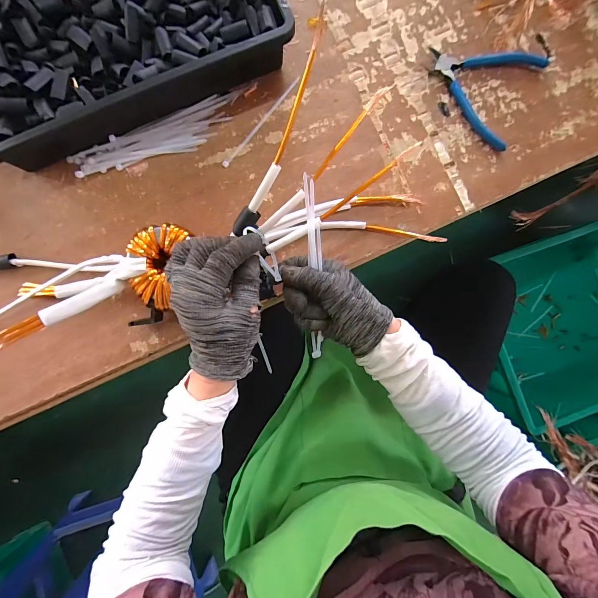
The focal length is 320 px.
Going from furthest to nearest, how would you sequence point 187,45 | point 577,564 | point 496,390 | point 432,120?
1. point 496,390
2. point 432,120
3. point 187,45
4. point 577,564

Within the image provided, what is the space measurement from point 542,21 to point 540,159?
17.6 cm

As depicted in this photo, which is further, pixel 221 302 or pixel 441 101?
pixel 441 101

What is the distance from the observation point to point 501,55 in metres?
0.397

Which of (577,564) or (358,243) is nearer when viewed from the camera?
(577,564)

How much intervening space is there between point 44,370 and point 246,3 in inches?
18.93

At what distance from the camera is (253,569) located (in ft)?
0.975

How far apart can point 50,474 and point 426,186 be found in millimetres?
1469

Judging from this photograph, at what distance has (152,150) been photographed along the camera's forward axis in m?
0.393

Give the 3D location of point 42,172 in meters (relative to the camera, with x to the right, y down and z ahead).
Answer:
(-0.315, -0.155, 0.390)

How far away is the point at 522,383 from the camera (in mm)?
945

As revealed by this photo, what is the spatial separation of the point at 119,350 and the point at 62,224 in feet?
0.562

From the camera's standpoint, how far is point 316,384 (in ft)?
1.610

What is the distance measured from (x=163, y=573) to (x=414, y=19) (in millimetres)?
661

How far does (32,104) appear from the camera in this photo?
0.336 metres

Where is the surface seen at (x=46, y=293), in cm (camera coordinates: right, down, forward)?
(-29.3, -0.7, 36.8)

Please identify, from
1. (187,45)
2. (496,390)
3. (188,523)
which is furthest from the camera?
(496,390)

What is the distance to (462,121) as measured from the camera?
39.7 cm

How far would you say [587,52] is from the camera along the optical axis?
40.3cm

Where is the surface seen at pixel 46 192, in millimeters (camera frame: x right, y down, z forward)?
(-310, -131, 390)

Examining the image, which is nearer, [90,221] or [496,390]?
[90,221]

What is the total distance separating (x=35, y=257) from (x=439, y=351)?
68.3 centimetres

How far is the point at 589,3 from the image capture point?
1.339 ft
